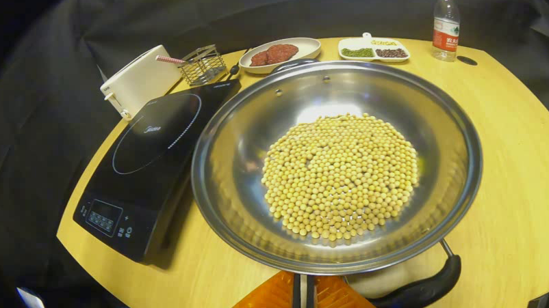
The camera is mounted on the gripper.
### Need depth of the point at (194, 110) from the camera.
About 347 mm

### Need depth of the point at (229, 61) from the camera.
About 626 mm

### Need depth of the point at (167, 61) from the camera.
About 435 mm

### Need depth of the point at (147, 173) from the camera.
About 267 mm

### Need depth of the point at (135, 61) from the camera.
About 464 mm

